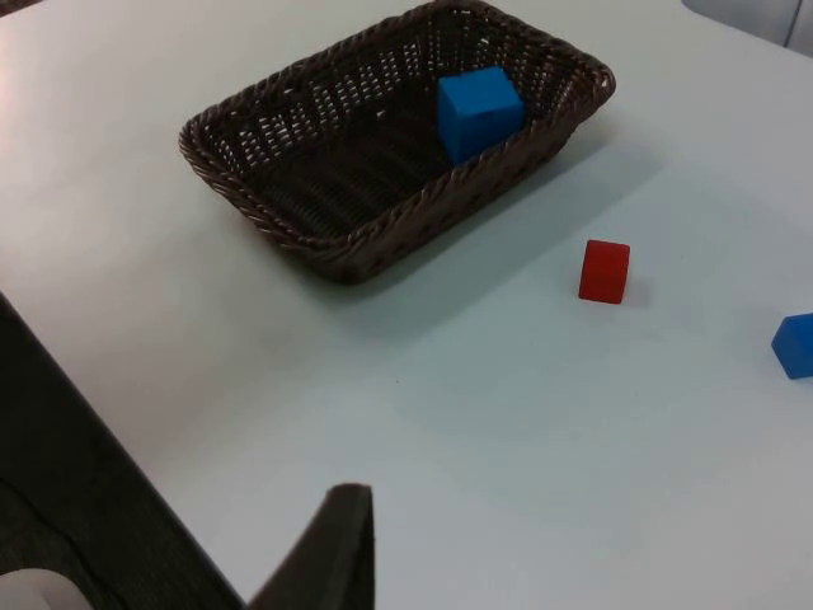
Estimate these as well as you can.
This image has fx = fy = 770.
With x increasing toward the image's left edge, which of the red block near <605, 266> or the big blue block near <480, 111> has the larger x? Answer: the big blue block
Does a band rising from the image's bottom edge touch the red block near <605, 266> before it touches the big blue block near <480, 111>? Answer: yes
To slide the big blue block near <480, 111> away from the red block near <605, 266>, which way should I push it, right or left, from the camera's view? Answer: left
